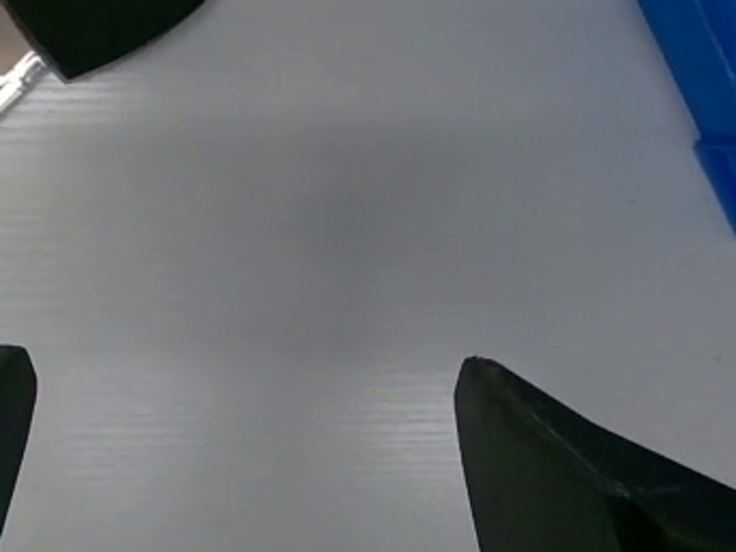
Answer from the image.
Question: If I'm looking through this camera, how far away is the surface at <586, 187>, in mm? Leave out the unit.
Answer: 354

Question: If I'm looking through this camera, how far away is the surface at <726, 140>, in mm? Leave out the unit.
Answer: 341

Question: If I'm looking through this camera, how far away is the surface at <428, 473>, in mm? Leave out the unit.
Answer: 367

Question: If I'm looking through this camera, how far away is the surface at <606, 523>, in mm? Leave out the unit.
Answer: 86

